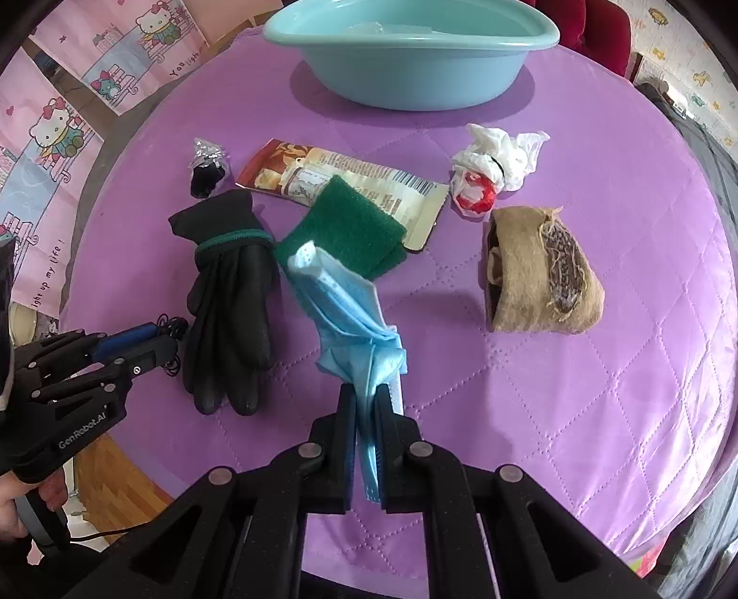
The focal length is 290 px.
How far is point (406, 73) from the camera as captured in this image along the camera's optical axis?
158 mm

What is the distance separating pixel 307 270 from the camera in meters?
0.098

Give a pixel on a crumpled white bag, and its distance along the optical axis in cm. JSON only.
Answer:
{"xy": [497, 163], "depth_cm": 15.1}

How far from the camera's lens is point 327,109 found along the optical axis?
0.770 ft

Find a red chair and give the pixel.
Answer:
(601, 22)

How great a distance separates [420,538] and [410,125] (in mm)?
301

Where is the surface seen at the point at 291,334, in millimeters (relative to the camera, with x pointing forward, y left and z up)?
(176, 48, -21)

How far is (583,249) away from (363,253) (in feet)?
0.494

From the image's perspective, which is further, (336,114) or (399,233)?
(336,114)

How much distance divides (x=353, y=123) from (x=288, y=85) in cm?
12.7

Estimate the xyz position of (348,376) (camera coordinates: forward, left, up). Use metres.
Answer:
(0.118, 0.008, -0.032)

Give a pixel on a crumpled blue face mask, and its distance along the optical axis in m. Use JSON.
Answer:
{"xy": [343, 306], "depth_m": 0.109}

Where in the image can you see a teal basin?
[411,50]

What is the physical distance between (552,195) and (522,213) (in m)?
0.073

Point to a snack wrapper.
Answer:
(345, 177)

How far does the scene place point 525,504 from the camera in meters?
0.050

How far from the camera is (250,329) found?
14.8 cm

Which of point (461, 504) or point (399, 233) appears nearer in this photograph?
point (461, 504)

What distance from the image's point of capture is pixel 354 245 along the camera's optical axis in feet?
0.572

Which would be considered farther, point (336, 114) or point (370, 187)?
point (336, 114)

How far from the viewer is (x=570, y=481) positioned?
0.390 feet

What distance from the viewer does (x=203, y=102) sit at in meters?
0.279
